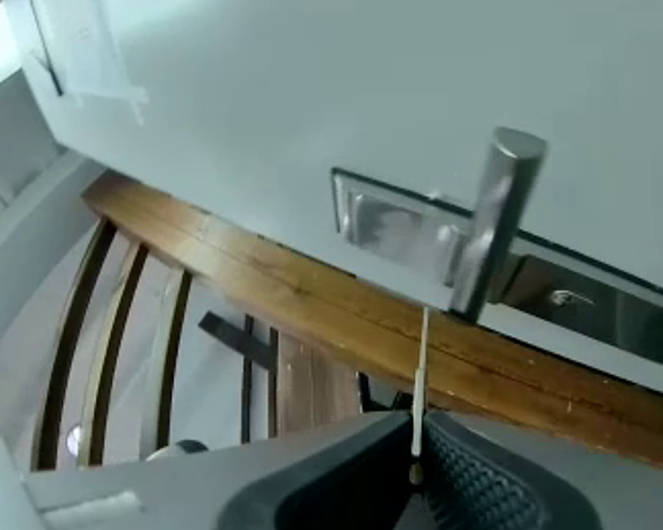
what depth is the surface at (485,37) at 0.152m
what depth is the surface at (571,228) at 0.210m
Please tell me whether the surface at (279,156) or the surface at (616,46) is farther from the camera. The surface at (279,156)
